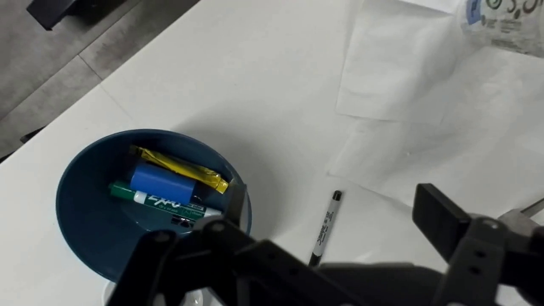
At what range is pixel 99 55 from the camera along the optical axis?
3.752ft

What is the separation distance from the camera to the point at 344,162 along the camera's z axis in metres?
0.358

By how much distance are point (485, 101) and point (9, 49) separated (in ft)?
4.725

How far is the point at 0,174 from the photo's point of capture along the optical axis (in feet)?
1.090

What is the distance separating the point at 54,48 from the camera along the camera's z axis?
3.684 ft

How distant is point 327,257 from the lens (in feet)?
1.336

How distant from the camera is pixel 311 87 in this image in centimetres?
32.5

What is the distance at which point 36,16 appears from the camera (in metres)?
0.952

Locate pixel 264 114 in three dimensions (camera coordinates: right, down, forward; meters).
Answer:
(-0.009, -0.043, 0.330)

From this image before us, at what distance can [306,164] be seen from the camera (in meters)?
0.355

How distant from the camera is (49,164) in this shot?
33.2 cm

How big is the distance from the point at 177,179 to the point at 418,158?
0.271 m

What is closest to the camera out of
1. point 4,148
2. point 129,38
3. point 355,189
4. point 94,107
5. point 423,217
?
point 423,217

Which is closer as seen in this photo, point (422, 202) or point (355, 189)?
point (422, 202)

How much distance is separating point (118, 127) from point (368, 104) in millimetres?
263

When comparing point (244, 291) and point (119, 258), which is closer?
point (244, 291)

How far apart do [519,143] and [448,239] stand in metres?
0.323

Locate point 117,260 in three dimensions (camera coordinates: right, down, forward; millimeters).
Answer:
(-162, 110, 323)

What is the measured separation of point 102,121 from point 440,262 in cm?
45.1

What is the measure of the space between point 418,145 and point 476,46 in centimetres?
11.5

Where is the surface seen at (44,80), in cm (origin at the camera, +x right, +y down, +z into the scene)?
(-85.5, -27.5, 116.4)

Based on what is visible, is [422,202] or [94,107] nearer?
[422,202]

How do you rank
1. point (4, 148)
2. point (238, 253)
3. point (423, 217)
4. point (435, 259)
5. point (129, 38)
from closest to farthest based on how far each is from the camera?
point (238, 253), point (423, 217), point (435, 259), point (129, 38), point (4, 148)
